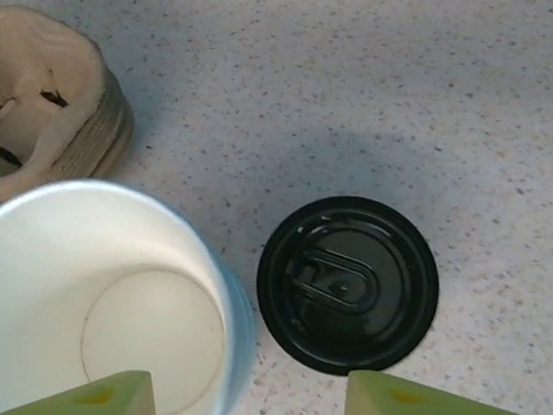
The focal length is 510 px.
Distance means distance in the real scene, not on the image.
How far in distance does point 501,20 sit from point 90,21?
308 mm

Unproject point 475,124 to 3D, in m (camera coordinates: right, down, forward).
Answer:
(0.134, -0.056, 0.352)

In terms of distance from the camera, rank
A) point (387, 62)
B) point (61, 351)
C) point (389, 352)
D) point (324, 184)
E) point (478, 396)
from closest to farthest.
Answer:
1. point (61, 351)
2. point (389, 352)
3. point (478, 396)
4. point (324, 184)
5. point (387, 62)

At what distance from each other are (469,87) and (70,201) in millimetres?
300

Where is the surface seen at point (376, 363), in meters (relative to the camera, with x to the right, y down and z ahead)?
(0.048, 0.076, 0.249)

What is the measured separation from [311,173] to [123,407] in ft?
0.923

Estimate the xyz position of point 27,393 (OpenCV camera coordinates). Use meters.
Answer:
(-0.084, 0.063, 0.164)

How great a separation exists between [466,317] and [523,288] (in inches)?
1.57

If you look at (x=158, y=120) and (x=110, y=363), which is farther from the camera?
(x=158, y=120)

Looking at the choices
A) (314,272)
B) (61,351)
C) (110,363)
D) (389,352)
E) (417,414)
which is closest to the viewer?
(417,414)

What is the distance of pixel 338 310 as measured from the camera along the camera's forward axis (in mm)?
271

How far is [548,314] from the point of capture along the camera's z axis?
31.7cm

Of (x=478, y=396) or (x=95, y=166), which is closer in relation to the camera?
(x=95, y=166)

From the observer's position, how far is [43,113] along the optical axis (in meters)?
0.298

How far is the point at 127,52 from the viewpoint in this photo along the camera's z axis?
37.7cm

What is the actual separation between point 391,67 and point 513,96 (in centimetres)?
8.4

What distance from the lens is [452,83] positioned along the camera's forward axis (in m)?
0.361

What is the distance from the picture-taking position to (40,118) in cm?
29.6

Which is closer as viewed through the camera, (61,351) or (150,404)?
(150,404)

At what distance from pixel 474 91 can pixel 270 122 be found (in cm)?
14.3

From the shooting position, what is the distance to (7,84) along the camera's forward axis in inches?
11.75

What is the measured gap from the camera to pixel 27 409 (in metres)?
0.072

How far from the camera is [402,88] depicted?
1.185 ft
